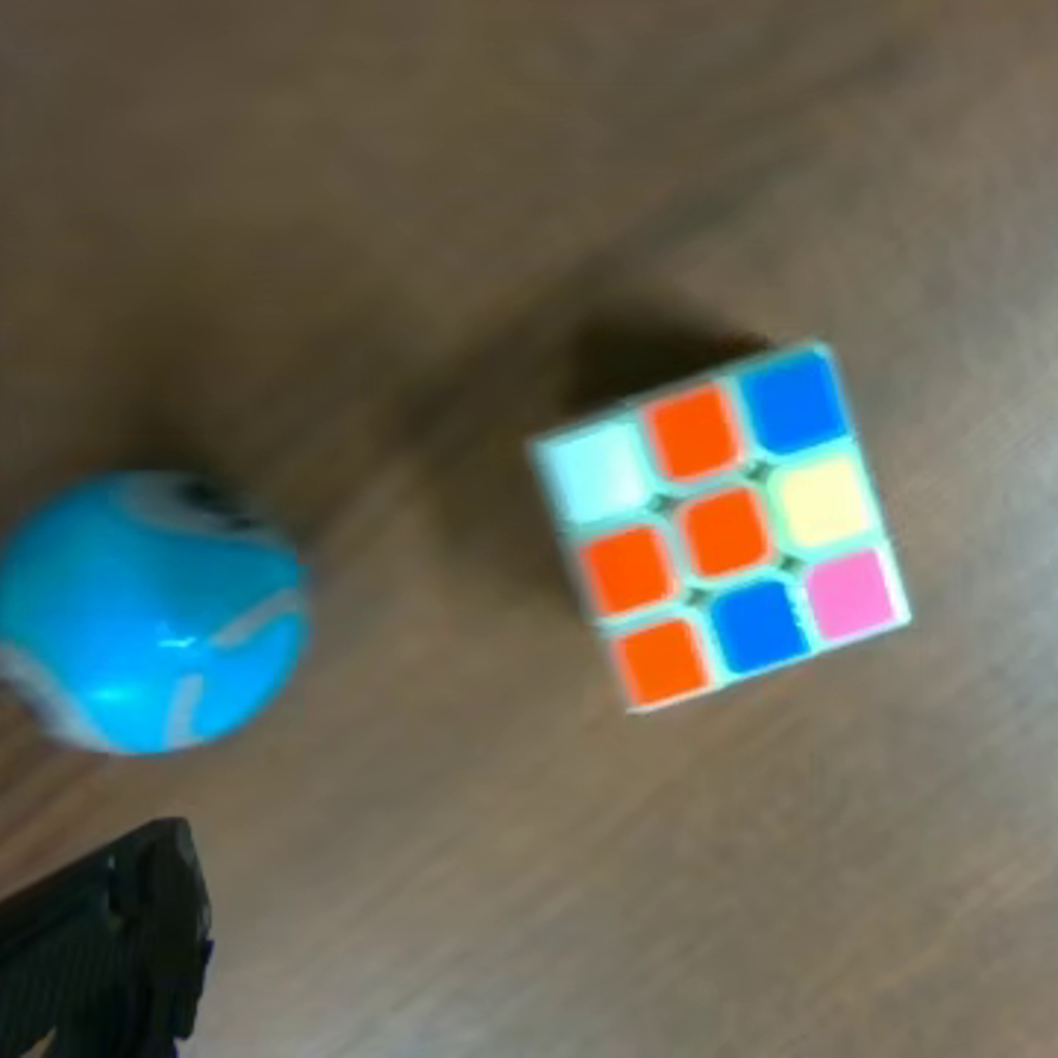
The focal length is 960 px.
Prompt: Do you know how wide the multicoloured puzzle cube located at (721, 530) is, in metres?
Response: approx. 0.057 metres

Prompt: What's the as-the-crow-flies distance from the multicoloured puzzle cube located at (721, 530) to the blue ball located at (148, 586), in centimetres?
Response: approx. 10.8 centimetres

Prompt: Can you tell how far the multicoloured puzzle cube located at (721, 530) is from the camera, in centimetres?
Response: approx. 17.5 centimetres

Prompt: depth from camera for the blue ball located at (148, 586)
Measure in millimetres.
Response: approx. 179 millimetres

